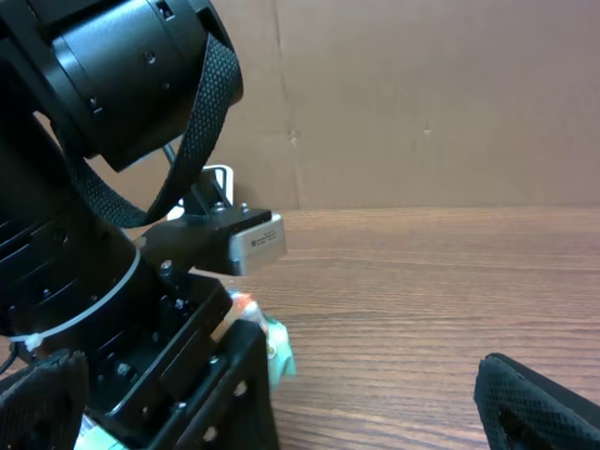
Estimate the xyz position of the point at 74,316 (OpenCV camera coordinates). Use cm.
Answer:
(-8.2, 3.3, 14.3)

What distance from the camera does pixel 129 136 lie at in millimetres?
133

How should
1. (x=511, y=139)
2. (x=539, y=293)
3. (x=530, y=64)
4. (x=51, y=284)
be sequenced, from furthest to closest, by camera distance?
(x=511, y=139)
(x=530, y=64)
(x=539, y=293)
(x=51, y=284)

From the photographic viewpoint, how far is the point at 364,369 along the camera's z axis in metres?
0.339

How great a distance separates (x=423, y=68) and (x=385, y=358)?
14.70 inches

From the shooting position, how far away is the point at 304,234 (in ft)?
1.883

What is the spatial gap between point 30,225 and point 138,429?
0.258 feet

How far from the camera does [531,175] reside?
55.6 cm

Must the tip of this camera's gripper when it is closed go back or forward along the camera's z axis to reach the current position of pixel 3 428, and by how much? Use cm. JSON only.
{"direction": "back", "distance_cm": 2.8}

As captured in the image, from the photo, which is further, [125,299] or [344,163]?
[344,163]

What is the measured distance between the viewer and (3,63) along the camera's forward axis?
117mm

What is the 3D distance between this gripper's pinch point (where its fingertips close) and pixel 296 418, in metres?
0.234

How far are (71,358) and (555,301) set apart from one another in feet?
1.381

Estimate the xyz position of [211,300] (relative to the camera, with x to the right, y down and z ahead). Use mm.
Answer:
(-36, 31, 165)

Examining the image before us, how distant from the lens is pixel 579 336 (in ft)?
1.137

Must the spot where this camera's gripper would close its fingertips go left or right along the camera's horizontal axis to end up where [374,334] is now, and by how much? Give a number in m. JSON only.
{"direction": "right", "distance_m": 0.072}

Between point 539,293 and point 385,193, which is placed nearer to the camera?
point 539,293

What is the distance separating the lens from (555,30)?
1.570ft

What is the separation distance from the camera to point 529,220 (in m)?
0.535

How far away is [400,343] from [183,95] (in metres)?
0.299

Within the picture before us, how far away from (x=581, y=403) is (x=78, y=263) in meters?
0.148

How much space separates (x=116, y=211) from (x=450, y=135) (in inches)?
19.94

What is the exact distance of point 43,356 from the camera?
14.4cm

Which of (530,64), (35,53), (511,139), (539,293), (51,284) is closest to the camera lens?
(35,53)

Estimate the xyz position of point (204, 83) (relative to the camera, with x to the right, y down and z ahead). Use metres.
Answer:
(-0.032, -0.047, 0.133)

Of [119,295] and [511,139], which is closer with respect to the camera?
[119,295]

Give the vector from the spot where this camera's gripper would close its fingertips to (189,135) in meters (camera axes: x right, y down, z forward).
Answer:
(-0.034, -0.065, 0.044)
